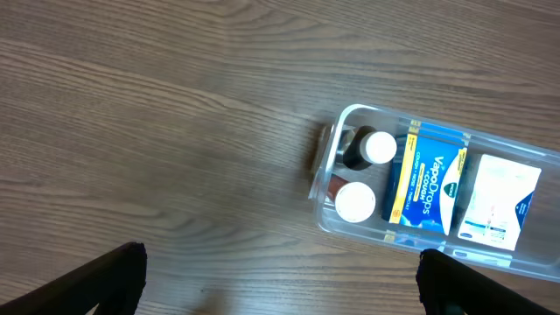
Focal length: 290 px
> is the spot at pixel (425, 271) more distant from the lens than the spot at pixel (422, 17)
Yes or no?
no
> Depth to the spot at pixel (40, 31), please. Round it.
34 centimeters
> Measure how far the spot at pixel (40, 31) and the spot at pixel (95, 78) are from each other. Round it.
8 centimeters
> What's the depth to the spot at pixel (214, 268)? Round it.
37 centimeters
